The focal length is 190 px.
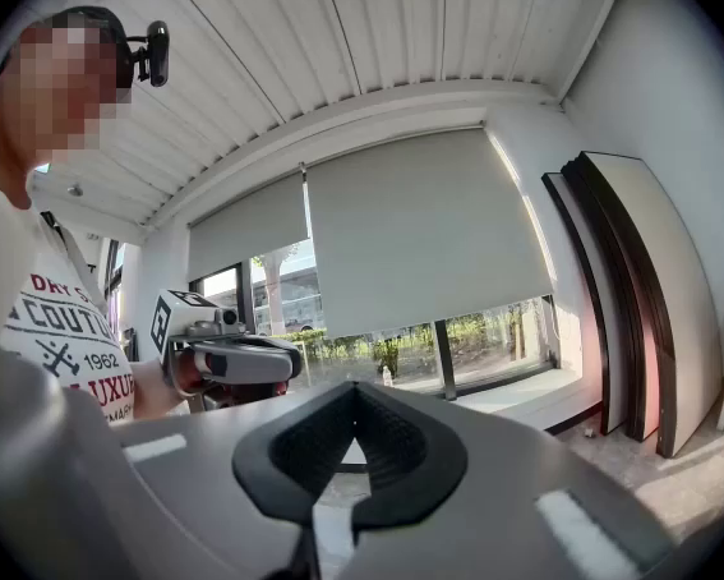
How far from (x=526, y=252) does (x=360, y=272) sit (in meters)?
1.201

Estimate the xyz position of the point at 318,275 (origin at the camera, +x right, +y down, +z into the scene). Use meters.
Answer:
(-0.313, -0.106, 1.367)

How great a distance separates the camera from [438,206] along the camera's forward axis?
1.259m

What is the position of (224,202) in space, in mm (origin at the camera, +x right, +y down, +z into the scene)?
(-1427, -908, 1641)

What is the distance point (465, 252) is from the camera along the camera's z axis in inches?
47.03

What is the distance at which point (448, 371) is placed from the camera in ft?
3.877

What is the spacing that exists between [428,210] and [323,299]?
38.49 inches

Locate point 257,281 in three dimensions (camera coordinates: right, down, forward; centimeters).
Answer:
(-92.4, -7.3, 157.5)

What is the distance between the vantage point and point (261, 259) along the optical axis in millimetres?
1560

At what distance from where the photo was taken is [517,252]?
112.5 centimetres

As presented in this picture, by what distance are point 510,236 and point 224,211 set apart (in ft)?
8.428

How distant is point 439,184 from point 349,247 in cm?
82.7

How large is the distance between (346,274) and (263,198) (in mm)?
1111

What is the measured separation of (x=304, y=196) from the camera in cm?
147.7

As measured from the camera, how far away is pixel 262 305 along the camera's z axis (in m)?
1.564

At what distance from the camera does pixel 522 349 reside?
1.231 m

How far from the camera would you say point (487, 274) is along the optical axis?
3.785ft

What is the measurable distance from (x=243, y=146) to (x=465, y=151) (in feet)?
6.393
